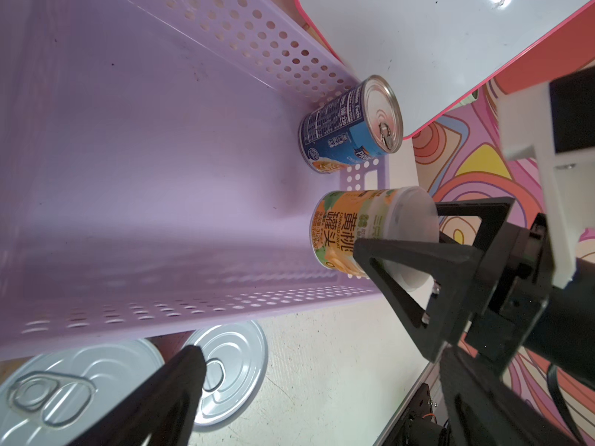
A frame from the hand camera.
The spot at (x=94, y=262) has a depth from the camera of 0.19m.
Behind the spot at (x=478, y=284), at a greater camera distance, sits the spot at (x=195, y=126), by 0.13m.
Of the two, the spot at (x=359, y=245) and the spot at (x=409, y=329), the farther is the spot at (x=359, y=245).
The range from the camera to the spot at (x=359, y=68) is 0.34m.
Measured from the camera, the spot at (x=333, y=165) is 0.33m away.
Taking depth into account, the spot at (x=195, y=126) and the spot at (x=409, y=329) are 0.25m apart.
